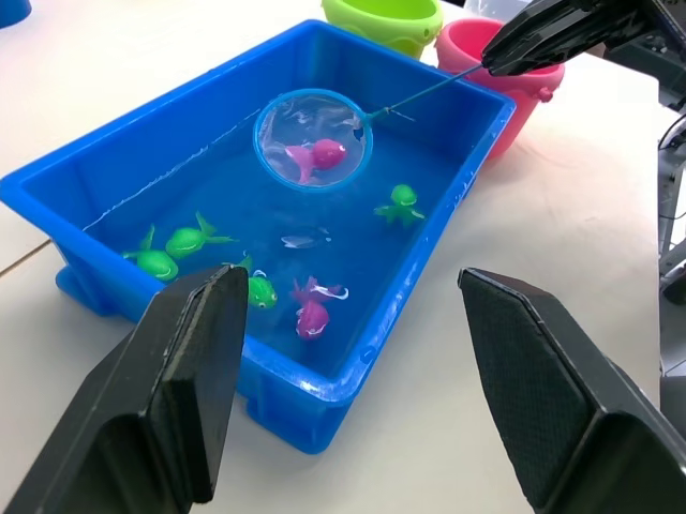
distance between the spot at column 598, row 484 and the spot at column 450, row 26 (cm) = 35.6
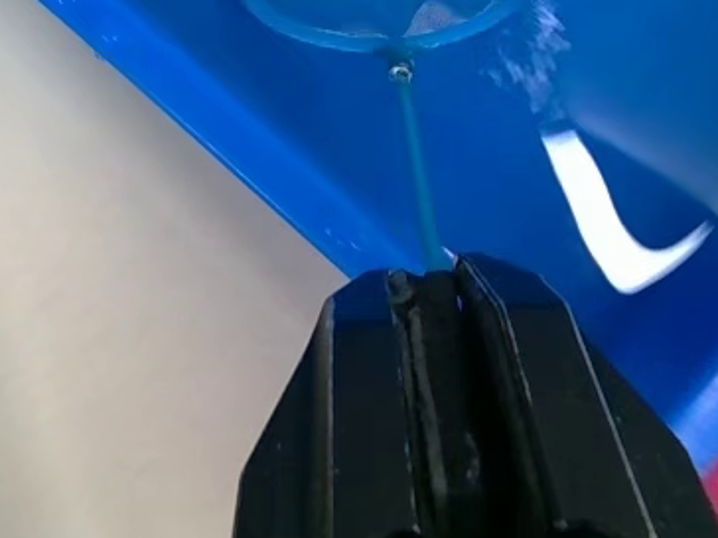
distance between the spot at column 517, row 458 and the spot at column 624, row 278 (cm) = 12.0
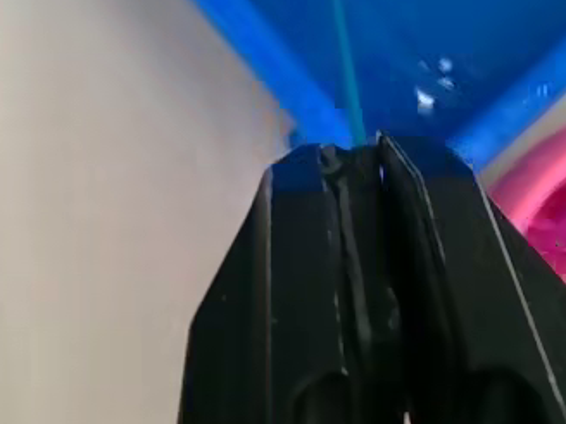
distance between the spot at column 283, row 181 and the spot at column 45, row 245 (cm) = 16.3
